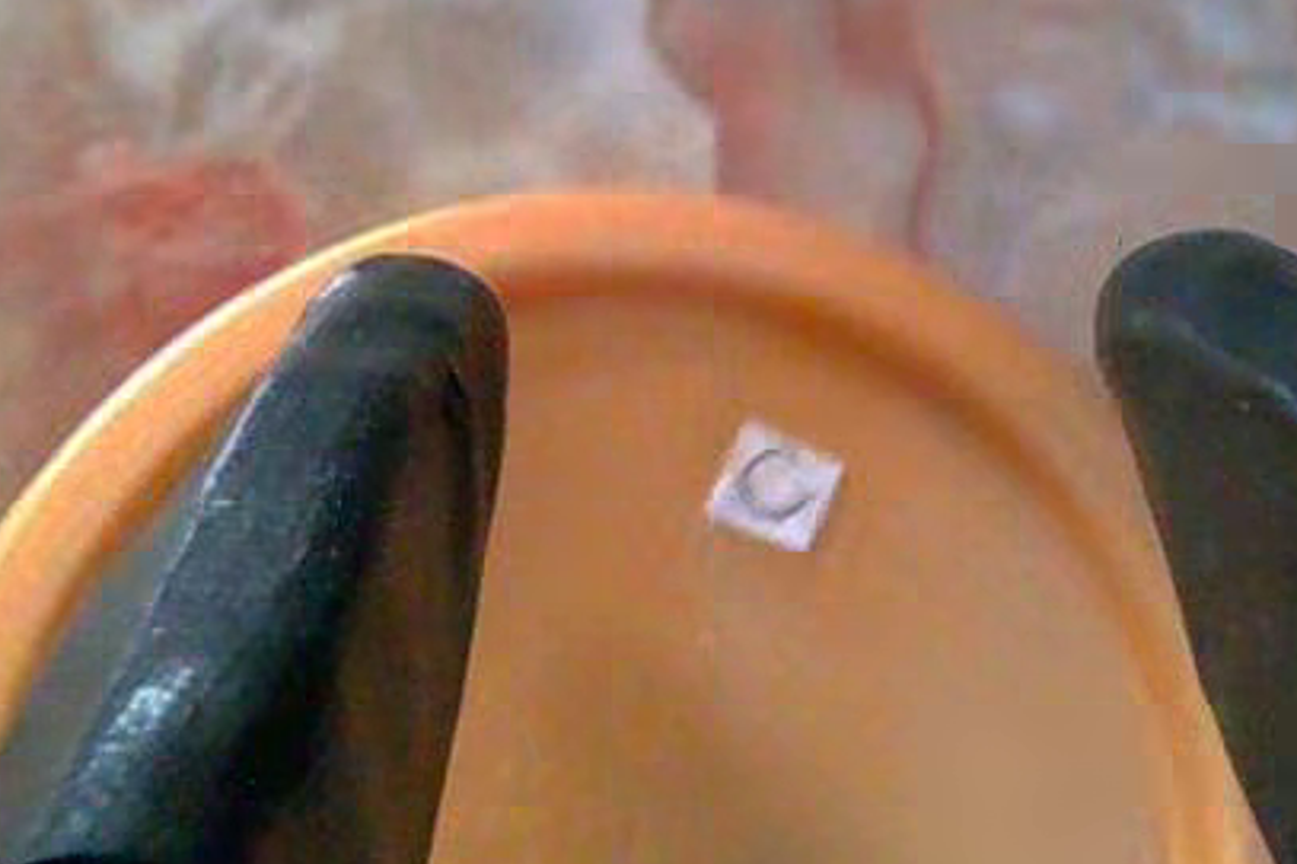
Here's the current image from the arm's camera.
> So how far away from us is the orange dish in this picture?
Approx. 13.1 cm.
> What does the small white sticker measure across?
Approx. 1.2 cm.
> Along the viewing direction, how far away is the small white sticker?
Approx. 13.9 cm.
